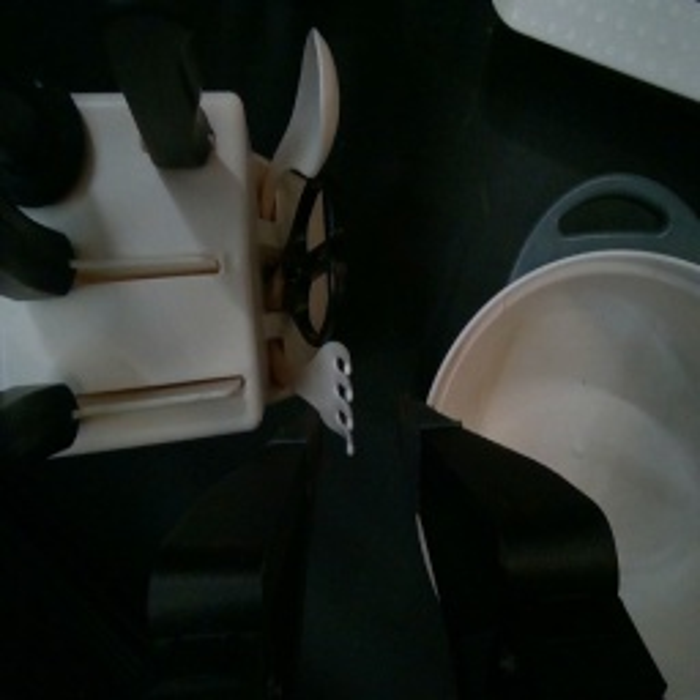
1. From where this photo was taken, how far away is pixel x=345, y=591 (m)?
About 0.231 m from the camera.
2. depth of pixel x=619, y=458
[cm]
17.6 cm, roughly.
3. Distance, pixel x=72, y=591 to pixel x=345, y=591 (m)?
Looks like 0.192 m.
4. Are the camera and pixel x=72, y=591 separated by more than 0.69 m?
Nope
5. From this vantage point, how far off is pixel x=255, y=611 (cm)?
Estimated at 6.9 cm.
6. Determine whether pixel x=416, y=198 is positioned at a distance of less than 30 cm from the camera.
Yep
